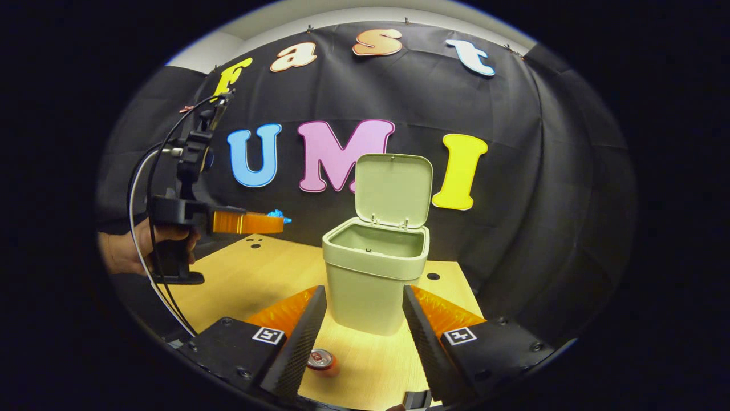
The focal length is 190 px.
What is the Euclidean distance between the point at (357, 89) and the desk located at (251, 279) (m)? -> 0.867
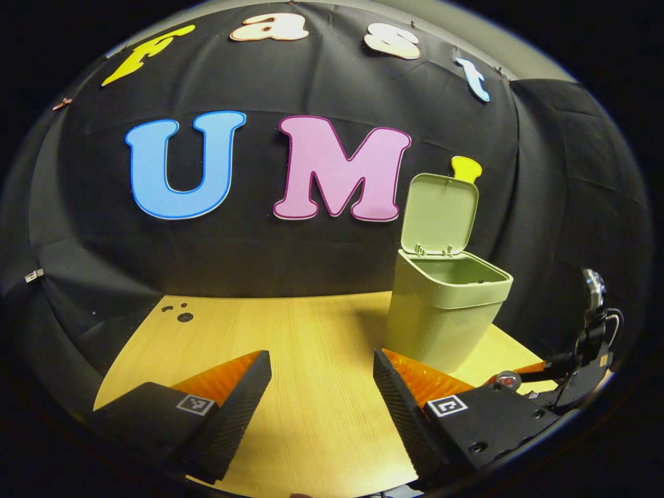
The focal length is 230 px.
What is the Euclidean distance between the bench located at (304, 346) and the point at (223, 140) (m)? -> 0.597
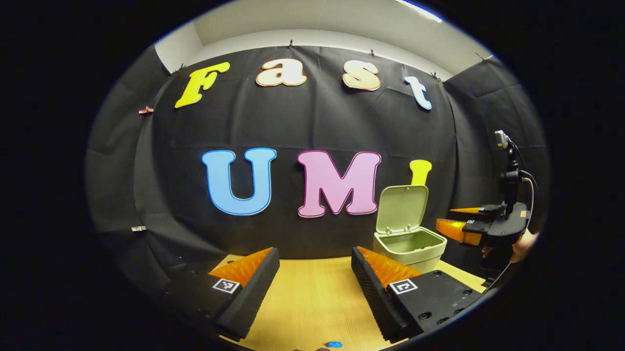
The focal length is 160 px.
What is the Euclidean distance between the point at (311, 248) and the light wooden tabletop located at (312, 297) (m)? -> 0.294
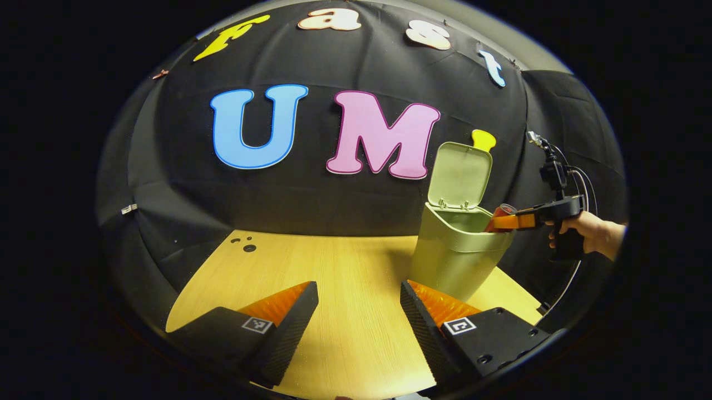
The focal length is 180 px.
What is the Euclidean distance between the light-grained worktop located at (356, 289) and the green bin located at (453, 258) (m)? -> 0.294
